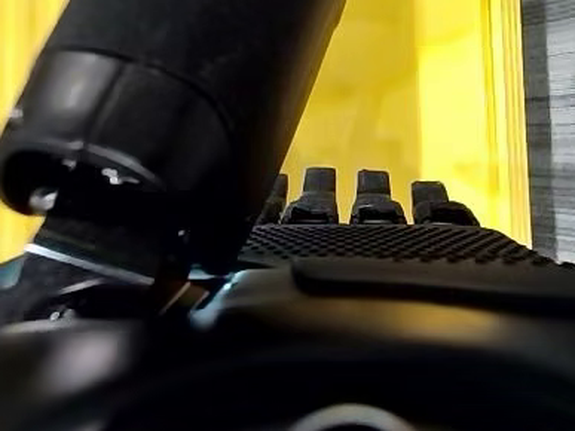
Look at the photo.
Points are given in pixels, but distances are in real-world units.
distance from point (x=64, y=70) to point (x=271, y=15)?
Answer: Straight line: 0.032 metres.
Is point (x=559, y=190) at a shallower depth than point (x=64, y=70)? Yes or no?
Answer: No
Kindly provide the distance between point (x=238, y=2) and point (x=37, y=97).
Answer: That's roughly 0.033 metres.
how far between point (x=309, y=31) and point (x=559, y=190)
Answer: About 0.577 metres apart.
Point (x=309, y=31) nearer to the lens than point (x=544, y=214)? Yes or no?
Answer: Yes
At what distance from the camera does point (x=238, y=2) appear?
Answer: I'd say 0.071 metres.
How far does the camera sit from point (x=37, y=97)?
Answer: Close to 0.065 metres.
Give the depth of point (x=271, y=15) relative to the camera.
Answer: Its depth is about 0.072 metres.
